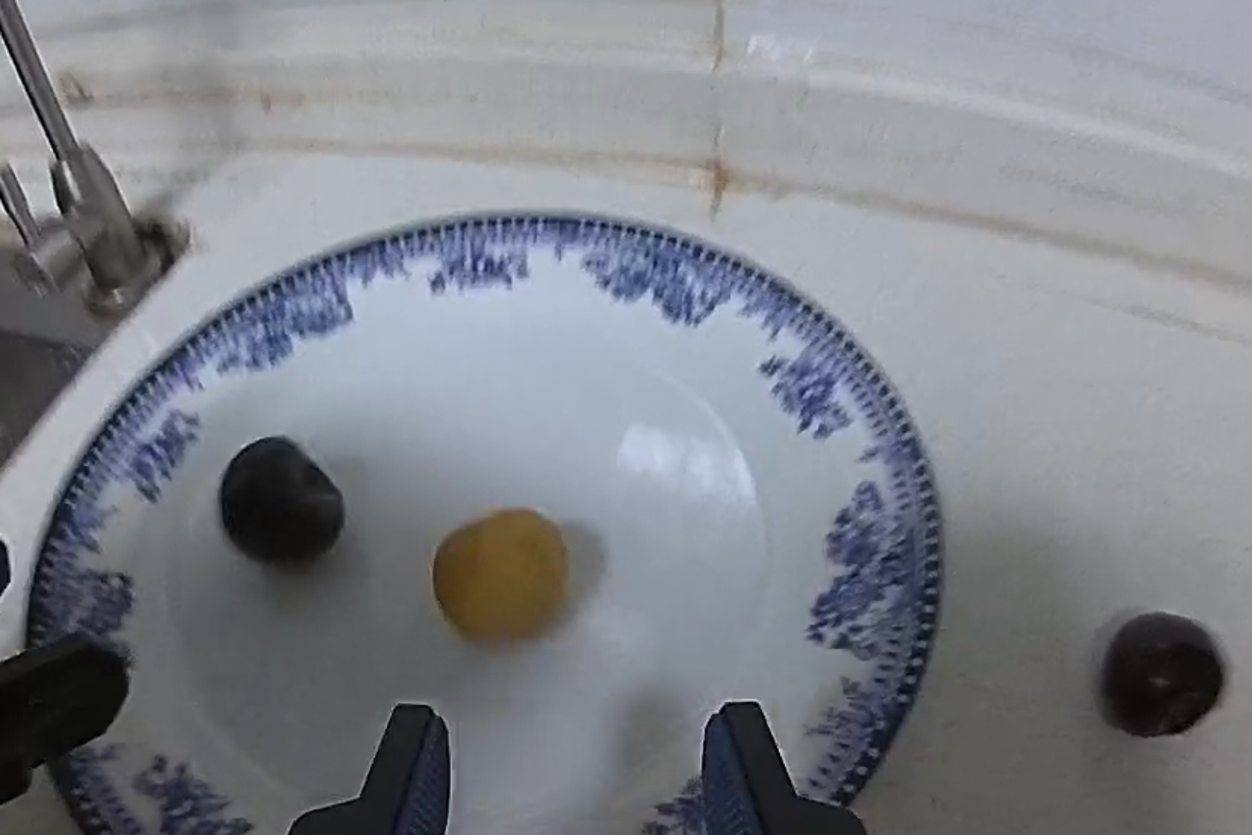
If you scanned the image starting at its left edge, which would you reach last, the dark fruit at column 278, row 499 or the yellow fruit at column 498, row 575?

the yellow fruit

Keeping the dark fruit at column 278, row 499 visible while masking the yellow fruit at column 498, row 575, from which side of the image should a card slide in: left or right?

right

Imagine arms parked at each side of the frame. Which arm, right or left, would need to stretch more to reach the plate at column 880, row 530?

left

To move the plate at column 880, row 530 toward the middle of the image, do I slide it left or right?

left

